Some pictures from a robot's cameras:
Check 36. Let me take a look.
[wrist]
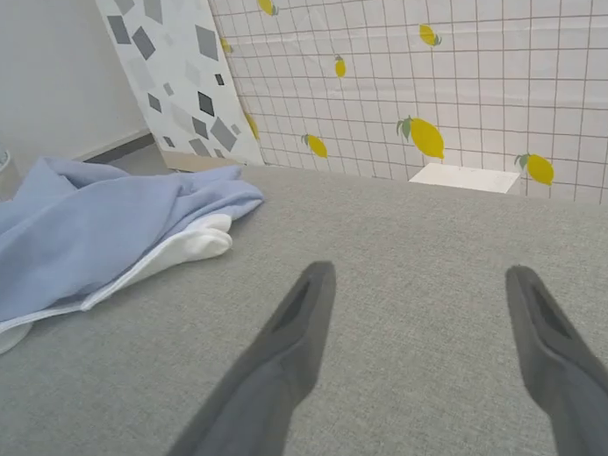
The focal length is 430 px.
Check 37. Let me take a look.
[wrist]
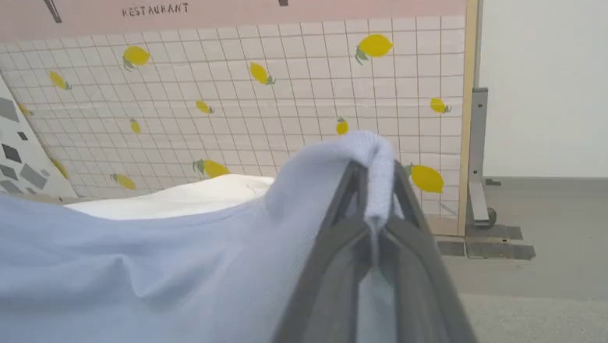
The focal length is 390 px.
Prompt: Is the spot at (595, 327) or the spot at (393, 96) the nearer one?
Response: The spot at (595, 327)

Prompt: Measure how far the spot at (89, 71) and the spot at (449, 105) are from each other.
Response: About 86.2 cm

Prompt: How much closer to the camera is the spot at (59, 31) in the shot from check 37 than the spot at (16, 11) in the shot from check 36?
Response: 59.4 cm

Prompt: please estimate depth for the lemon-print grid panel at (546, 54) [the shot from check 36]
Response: About 64.1 cm

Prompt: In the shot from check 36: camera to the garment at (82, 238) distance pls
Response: About 32.9 cm

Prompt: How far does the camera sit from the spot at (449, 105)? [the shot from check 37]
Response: About 74.9 cm

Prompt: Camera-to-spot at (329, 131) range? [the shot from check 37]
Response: About 88.4 cm

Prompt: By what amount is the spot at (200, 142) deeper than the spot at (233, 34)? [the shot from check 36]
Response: About 33.8 cm

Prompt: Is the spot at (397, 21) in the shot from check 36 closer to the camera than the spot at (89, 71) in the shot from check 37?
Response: Yes

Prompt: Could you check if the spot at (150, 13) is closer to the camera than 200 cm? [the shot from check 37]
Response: Yes

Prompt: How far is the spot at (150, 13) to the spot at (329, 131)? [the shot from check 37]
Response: About 45.8 cm

